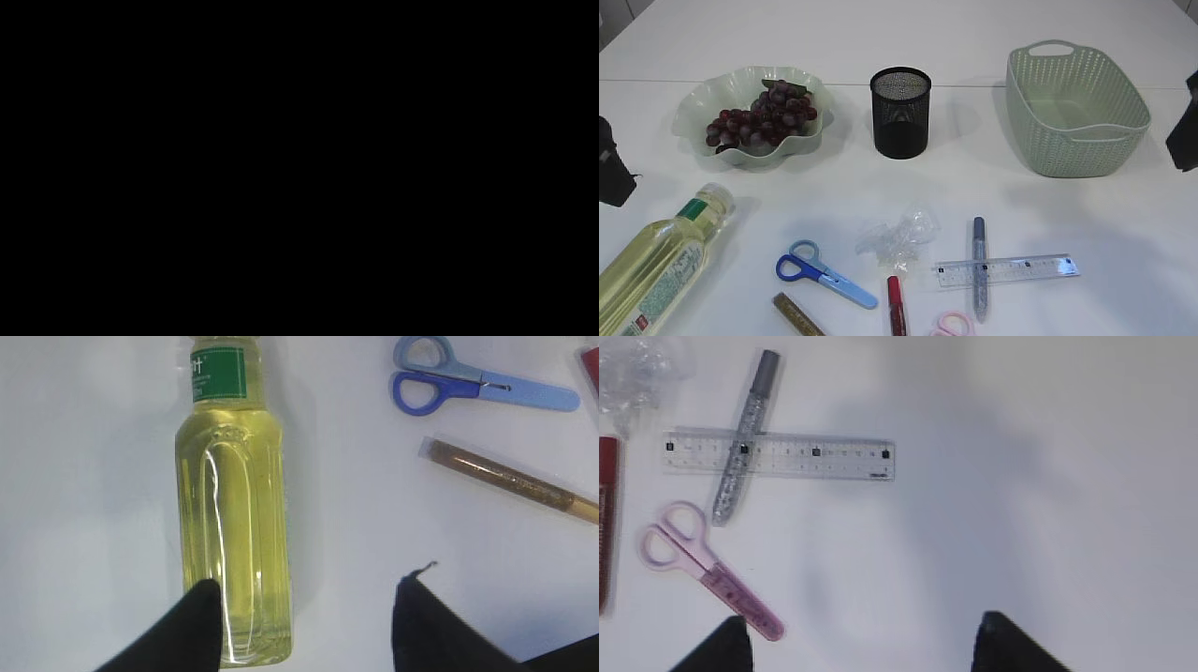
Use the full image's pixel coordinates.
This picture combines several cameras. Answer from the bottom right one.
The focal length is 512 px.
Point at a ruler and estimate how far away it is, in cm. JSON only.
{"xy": [781, 456], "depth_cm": 36.3}
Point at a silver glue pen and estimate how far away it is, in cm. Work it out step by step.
Position in the image: (743, 437)
Edge pixels: (718, 524), (773, 352)
Span in the image = sqrt((773 - 718)**2 + (524 - 352)**2) = 181 px
Physical span ~ 13.0 cm
Distance = focal length * physical span / span in the image = 512 * 13.0 / 181 = 36.8 cm
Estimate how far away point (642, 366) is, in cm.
38.0
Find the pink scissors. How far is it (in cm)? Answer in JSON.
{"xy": [712, 570], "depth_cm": 36.8}
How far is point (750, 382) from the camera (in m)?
0.377
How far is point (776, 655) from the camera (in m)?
0.367
